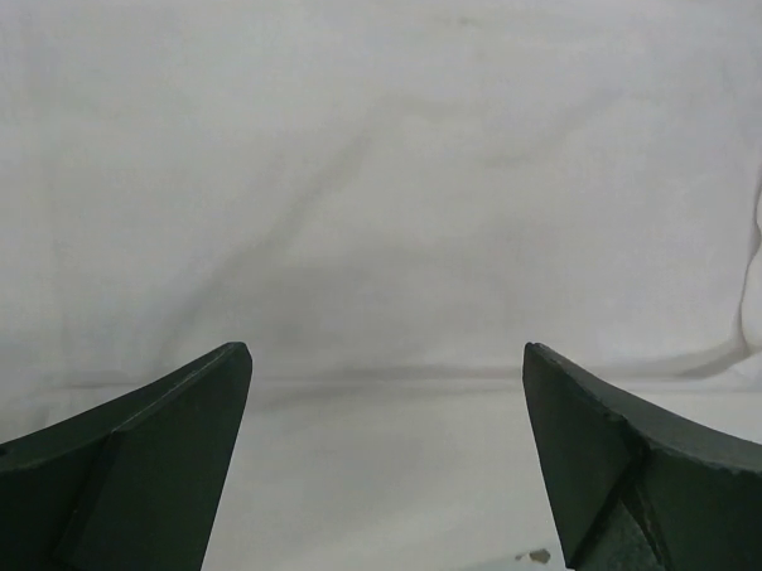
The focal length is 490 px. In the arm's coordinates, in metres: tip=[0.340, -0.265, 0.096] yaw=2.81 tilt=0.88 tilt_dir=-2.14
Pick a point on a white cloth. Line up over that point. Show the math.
White cloth: pixel (385, 177)
Spot straight below the gripper: (341, 326)
Offset right in the picture ≈ 0.020 m
Offset up in the picture ≈ 0.070 m
Picture right, in the arm's axes = (cos(yaw), sin(yaw)) = (cos(2.81), sin(2.81)) = (-0.946, 0.326)
Picture up, in the arm's axes = (-sin(yaw), cos(yaw)) = (-0.326, -0.946)
Move = offset right * picture right + offset up * picture up = 0.020 * (-0.946, 0.326) + 0.070 * (-0.326, -0.946) = (-0.042, -0.060) m
Target = tip + move = (0.340, -0.265) + (-0.042, -0.060) = (0.298, -0.325) m
Length of the move = sqrt((-0.042)^2 + (-0.060)^2) = 0.073 m
Lined up before moving (within 0.02 m)? 0.073 >= 0.02, so no
